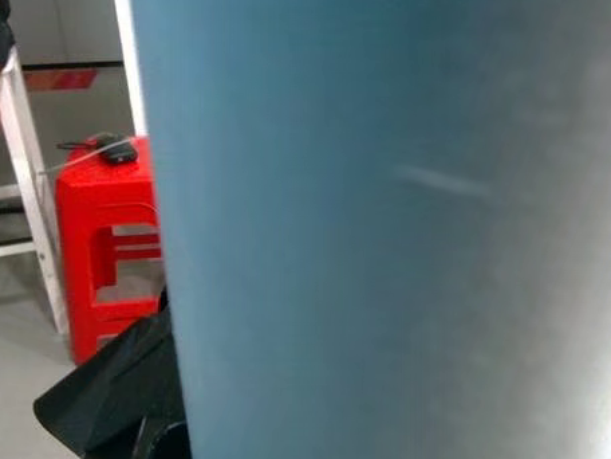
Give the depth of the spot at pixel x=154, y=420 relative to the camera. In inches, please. Looks like 2.6 in.
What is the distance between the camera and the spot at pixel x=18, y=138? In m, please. Approximately 1.032 m.
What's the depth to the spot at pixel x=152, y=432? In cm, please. Looks like 6.5 cm.
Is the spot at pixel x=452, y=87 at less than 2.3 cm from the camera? no
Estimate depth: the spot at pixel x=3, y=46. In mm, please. I'd say 1006 mm.
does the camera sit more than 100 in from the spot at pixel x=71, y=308 no
